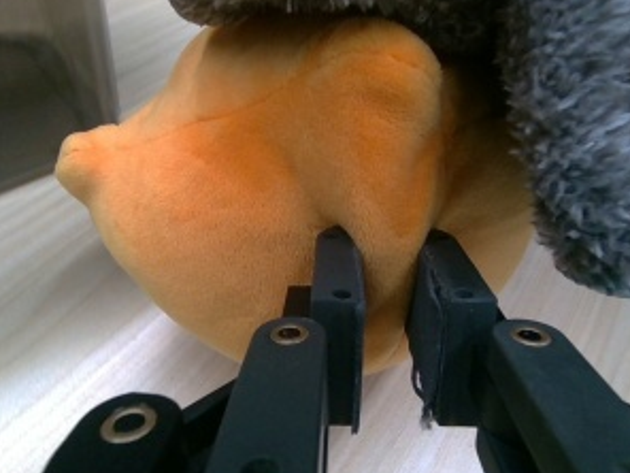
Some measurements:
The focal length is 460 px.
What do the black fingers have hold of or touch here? a soft orange plush
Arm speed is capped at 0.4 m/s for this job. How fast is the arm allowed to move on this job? 0.4 m/s
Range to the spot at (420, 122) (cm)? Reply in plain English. It's roughly 8.6 cm from the lens.
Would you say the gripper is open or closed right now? partly closed
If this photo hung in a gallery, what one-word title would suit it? Softness
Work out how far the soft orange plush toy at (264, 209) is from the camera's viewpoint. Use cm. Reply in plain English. It's about 10.5 cm away.
